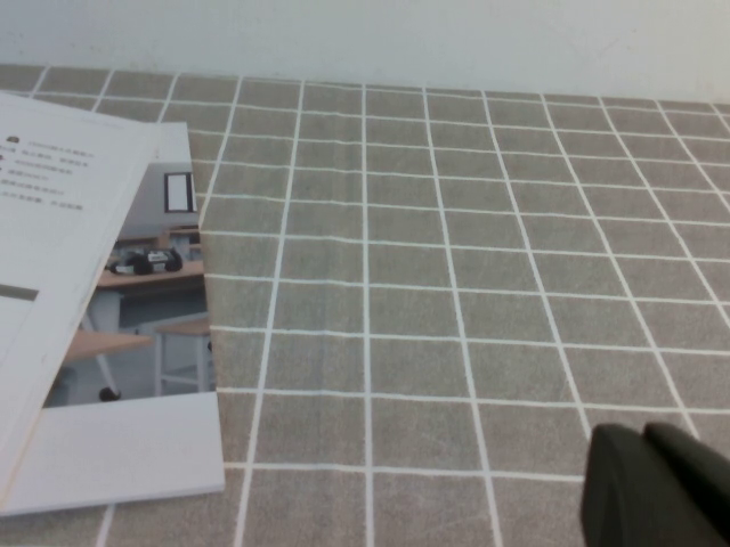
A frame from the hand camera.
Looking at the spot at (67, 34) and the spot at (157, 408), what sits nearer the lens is the spot at (157, 408).
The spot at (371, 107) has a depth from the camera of 535 mm.
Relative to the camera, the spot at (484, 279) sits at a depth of 385 mm.
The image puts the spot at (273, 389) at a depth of 312 mm.
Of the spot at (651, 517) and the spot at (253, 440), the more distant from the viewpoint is the spot at (253, 440).
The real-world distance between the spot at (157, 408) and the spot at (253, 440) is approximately 43 mm.
